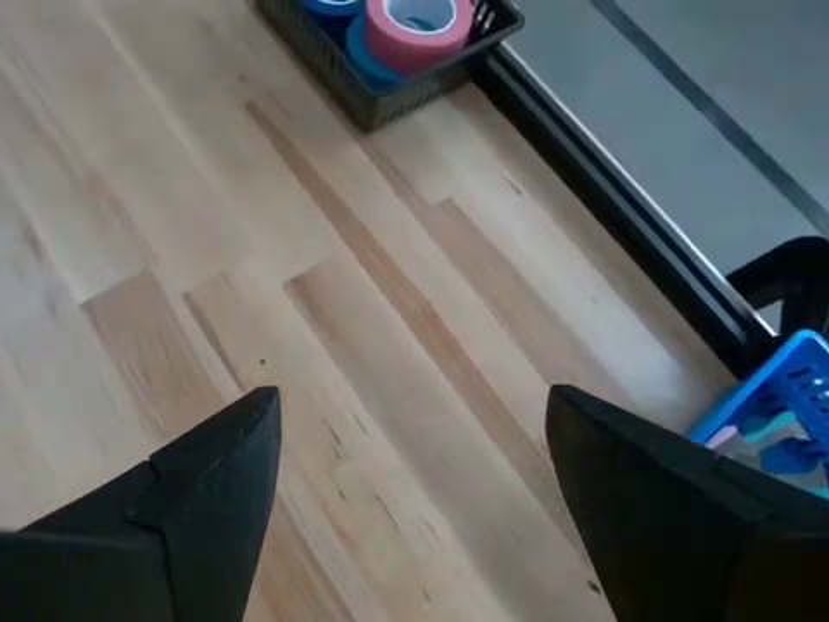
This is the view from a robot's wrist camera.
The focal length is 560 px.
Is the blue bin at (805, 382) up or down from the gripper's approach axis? In the gripper's frame, the vertical direction toward the blue bin at (805, 382) is down.
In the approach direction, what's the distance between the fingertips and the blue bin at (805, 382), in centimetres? 14.7 cm ahead.
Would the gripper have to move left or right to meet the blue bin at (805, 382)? Right for the blue bin at (805, 382).
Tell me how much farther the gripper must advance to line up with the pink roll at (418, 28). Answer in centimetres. Estimated 26.1 cm.
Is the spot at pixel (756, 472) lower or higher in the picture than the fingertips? The spot at pixel (756, 472) is lower in the picture.
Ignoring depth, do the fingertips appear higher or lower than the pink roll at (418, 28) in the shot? The fingertips are lower in the shot.
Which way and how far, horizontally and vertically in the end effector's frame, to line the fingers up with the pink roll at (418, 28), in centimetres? The gripper should go 1.7 cm to the right and 9.5 cm up.
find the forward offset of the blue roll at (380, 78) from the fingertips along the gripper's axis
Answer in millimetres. 257 mm along the approach axis.
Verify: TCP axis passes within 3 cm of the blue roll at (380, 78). Nope
